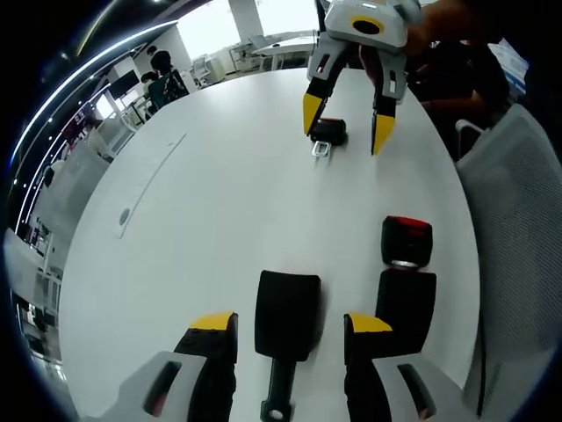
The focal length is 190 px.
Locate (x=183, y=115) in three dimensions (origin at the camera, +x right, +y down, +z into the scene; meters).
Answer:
(-0.368, -0.378, 0.484)

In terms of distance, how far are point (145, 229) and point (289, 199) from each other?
0.832 feet

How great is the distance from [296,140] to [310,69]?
0.135 meters

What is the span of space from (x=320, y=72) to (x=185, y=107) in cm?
65.5

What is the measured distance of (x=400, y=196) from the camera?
0.196 m

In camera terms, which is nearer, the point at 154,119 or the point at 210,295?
the point at 210,295

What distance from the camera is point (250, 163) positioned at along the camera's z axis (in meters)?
0.267

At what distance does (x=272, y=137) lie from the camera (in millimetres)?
290

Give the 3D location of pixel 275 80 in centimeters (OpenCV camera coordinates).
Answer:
(-4.7, -46.3, 46.4)

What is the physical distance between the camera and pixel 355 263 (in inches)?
6.78

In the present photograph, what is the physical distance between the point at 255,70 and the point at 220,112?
141.96 inches

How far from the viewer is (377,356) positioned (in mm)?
57

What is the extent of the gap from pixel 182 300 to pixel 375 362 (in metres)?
0.212

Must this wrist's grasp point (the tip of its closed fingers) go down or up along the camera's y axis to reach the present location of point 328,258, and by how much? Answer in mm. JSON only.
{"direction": "up", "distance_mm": 26}

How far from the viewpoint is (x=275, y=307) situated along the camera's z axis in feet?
0.451

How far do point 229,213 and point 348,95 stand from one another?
369mm

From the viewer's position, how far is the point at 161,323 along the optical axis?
17.1cm

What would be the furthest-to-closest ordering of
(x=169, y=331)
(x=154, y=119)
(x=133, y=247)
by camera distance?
(x=154, y=119), (x=133, y=247), (x=169, y=331)

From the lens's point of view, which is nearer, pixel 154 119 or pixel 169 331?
pixel 169 331

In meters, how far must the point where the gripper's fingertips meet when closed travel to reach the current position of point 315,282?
0.034

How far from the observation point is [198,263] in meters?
0.203

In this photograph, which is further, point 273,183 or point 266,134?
point 266,134

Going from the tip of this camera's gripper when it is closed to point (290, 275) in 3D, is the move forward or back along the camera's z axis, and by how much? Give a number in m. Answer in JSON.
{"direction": "forward", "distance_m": 0.032}

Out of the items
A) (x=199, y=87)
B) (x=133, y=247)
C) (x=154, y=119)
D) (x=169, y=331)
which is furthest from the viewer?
(x=199, y=87)

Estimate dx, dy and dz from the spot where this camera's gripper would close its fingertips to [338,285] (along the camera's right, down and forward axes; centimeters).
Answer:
(4.2, -0.2, 5.0)

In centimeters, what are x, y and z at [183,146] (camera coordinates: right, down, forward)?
(-24.7, -18.2, 35.3)

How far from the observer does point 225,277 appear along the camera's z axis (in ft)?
0.620
